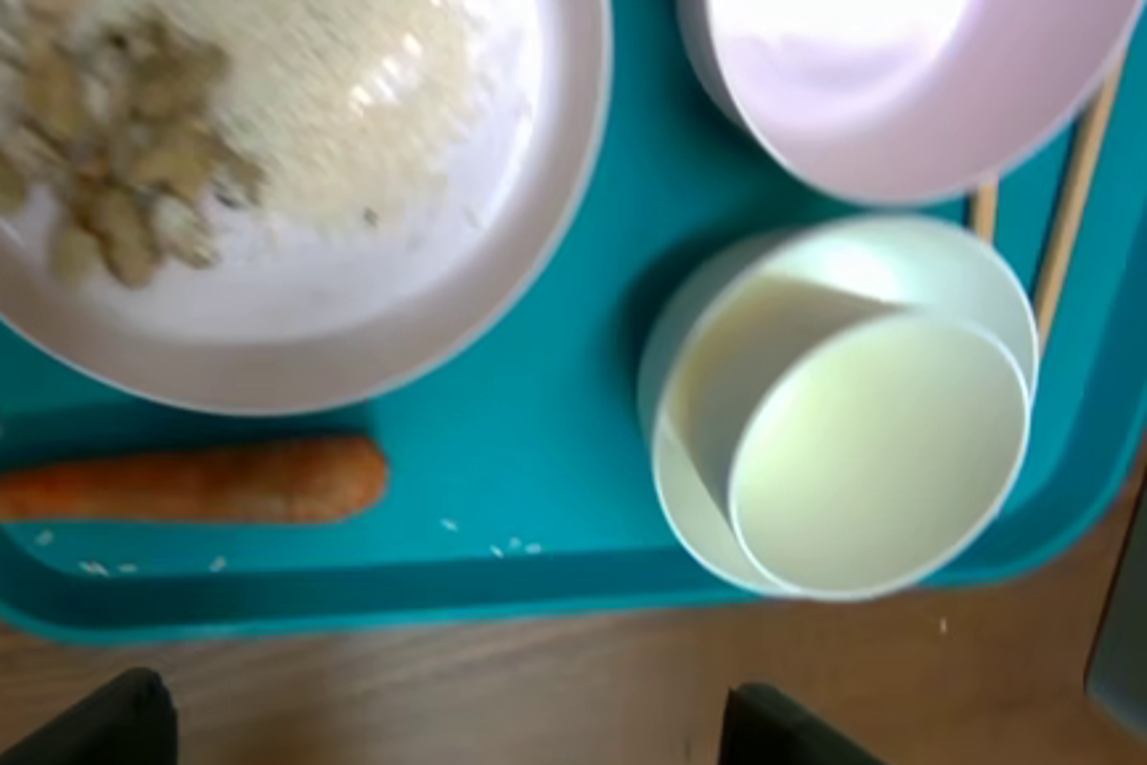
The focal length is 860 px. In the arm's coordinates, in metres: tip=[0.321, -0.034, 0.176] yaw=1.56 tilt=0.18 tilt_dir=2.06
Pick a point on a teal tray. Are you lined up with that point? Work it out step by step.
Teal tray: at (509, 438)
Going straight down, the gripper lands at: (355, 311)
Gap right in the picture ~ 0.050 m
Gap up in the picture ~ -0.046 m
Picture right, in the arm's axes = (cos(yaw), sin(yaw)) = (cos(1.56), sin(1.56)) = (0.011, 1.000)
Picture up, in the arm's axes = (-sin(yaw), cos(yaw)) = (-1.000, 0.011)
Move = gap right * picture right + gap up * picture up = 0.050 * (0.011, 1.000) + (-0.046) * (-1.000, 0.011) = (0.047, 0.049) m
Target = tip + move = (0.321, -0.034) + (0.047, 0.049) = (0.368, 0.015) m
Distance to move = sqrt(0.047**2 + 0.049**2) = 0.068 m
Lined up (within 0.02 m)? 0.068 >= 0.02, so no
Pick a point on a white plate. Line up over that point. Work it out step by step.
White plate: at (284, 332)
Going straight down, the gripper lands at: (355, 311)
Gap right in the picture ~ -0.021 m
Gap up in the picture ~ -0.005 m
Picture right, in the arm's axes = (cos(yaw), sin(yaw)) = (cos(1.56), sin(1.56)) = (0.011, 1.000)
Picture up, in the arm's axes = (-sin(yaw), cos(yaw)) = (-1.000, 0.011)
Move = gap right * picture right + gap up * picture up = -0.021 * (0.011, 1.000) + (-0.005) * (-1.000, 0.011) = (0.005, -0.021) m
Target = tip + move = (0.321, -0.034) + (0.005, -0.021) = (0.326, -0.055) m
Distance to move = sqrt(0.005**2 + (-0.021)**2) = 0.022 m
Lined up already (within 0.02 m)? 0.022 >= 0.02, so no
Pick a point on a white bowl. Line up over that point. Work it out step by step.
White bowl: at (904, 263)
Going straight down, the gripper lands at: (355, 311)
Gap right in the picture ~ 0.147 m
Gap up in the picture ~ 0.020 m
Picture right, in the arm's axes = (cos(yaw), sin(yaw)) = (cos(1.56), sin(1.56)) = (0.011, 1.000)
Picture up, in the arm's axes = (-sin(yaw), cos(yaw)) = (-1.000, 0.011)
Move = gap right * picture right + gap up * picture up = 0.147 * (0.011, 1.000) + 0.020 * (-1.000, 0.011) = (-0.018, 0.147) m
Target = tip + move = (0.321, -0.034) + (-0.018, 0.147) = (0.303, 0.113) m
Distance to move = sqrt((-0.018)**2 + 0.147**2) = 0.148 m
Lined up already (within 0.02 m)? 0.148 >= 0.02, so no
